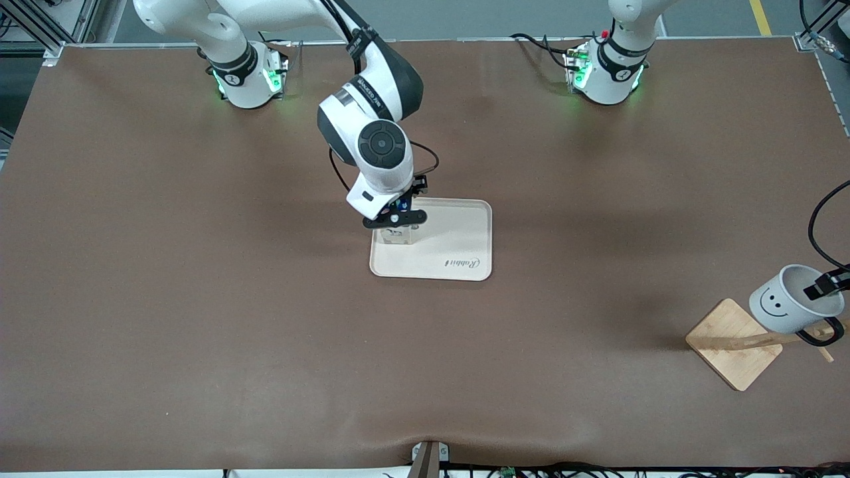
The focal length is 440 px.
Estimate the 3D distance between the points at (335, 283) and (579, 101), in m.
0.865
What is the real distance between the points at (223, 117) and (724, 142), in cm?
142.5
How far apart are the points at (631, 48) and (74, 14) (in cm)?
278.0
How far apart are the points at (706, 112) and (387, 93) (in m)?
1.063
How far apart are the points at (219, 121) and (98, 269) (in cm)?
50.7
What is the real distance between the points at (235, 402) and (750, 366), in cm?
117.6
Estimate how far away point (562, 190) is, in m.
1.173
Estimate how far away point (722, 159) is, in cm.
120.0
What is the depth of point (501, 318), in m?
1.055
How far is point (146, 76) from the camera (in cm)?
133.6
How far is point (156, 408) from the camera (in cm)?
100.0
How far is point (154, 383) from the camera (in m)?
1.022
